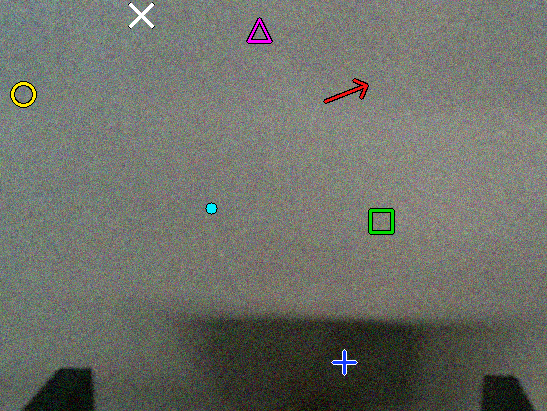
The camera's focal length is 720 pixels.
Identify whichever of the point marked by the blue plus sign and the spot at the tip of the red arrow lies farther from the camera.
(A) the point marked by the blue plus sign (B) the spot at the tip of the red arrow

(A) the point marked by the blue plus sign

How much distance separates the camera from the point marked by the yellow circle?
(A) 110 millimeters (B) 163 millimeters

(B) 163 millimeters

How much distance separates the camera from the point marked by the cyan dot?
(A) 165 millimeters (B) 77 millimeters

(A) 165 millimeters

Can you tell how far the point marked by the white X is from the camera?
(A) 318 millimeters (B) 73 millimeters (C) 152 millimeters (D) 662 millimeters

(C) 152 millimeters

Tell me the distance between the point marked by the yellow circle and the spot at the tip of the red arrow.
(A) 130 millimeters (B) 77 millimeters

(B) 77 millimeters

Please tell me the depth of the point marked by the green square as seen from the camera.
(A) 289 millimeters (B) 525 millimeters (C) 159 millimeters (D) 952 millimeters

(C) 159 millimeters

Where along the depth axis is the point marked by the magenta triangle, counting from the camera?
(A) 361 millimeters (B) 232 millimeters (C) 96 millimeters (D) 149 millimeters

(D) 149 millimeters

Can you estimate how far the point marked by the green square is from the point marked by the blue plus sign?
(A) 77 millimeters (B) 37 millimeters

(B) 37 millimeters

